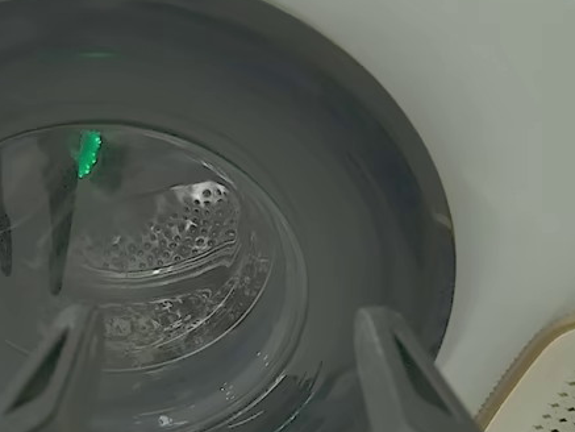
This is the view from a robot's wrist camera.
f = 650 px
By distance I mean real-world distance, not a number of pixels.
[INFO] direct distance point [428, 55]–point [378, 241]: 4.4 inches
[INFO] Euclidean distance point [408, 79] to point [140, 422]: 12.8 inches
[INFO] farther of point [408, 79] and point [209, 67]: point [408, 79]
[INFO] Euclidean point [188, 148]–point [209, 67]: 2.7 inches
[INFO] closest to lens, point [292, 430] or point [188, 148]: point [188, 148]
[INFO] depth to point [140, 422]: 19.7 inches
[INFO] camera depth of point [378, 241]: 16.2 inches
